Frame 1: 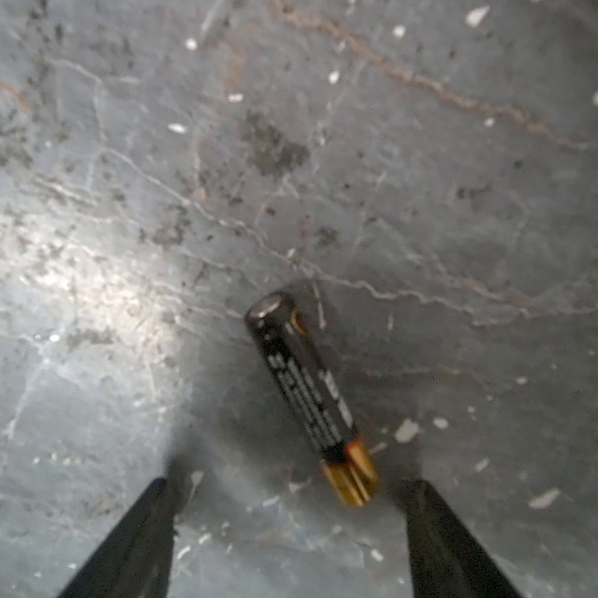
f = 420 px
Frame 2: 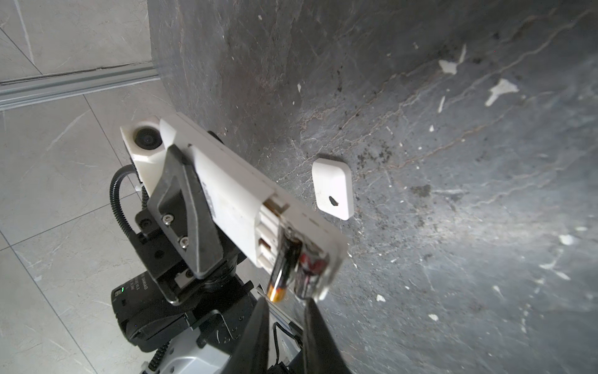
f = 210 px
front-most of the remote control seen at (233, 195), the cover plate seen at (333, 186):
remote control
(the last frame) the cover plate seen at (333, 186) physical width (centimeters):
3.8
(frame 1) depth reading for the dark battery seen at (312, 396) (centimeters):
8.5
